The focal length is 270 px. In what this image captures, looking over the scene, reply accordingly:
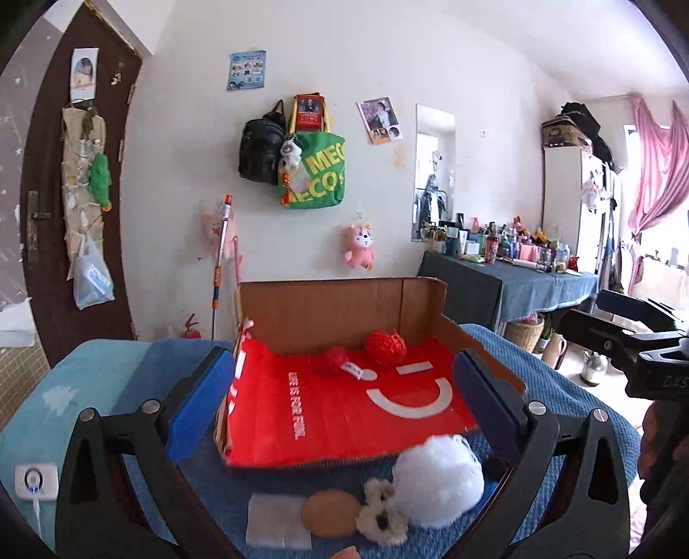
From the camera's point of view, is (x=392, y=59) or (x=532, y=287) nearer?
(x=532, y=287)

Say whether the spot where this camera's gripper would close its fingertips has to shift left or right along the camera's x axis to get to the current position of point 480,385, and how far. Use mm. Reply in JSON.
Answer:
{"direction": "right", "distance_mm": 50}

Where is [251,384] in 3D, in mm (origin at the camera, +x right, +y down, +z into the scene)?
(-123, 150, 326)

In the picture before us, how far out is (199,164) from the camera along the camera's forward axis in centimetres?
116.7

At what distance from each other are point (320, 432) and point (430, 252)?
1402mm

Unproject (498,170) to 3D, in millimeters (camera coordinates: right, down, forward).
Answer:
(1136, -755, 1581)

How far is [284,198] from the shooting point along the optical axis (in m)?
1.186

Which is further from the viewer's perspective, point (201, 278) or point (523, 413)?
point (201, 278)

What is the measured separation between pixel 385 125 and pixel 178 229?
1290 millimetres

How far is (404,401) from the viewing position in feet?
1.110

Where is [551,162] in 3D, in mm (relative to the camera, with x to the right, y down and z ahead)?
(1780, -954, 1573)

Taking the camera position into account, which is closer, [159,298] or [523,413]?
[523,413]

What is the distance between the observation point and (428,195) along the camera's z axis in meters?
1.507

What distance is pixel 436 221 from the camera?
1563mm

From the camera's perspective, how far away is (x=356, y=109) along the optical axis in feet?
4.199

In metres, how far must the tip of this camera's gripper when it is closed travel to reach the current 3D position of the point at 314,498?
0.185

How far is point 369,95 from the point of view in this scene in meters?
1.271

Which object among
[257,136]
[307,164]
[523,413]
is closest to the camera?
[523,413]

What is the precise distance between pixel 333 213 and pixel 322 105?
586 mm

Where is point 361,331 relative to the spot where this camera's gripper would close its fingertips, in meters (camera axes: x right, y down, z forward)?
(0.036, 0.067, 0.339)

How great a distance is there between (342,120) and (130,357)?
4.645ft

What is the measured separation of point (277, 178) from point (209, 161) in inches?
16.04

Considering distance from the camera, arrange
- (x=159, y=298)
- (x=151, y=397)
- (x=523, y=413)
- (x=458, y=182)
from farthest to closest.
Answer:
(x=458, y=182)
(x=159, y=298)
(x=151, y=397)
(x=523, y=413)

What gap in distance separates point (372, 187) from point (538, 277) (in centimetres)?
101.4

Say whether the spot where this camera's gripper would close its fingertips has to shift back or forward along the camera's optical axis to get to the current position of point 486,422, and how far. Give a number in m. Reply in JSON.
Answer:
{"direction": "back", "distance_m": 0.059}

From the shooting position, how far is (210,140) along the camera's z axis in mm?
1147

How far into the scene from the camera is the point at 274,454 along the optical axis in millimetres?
236
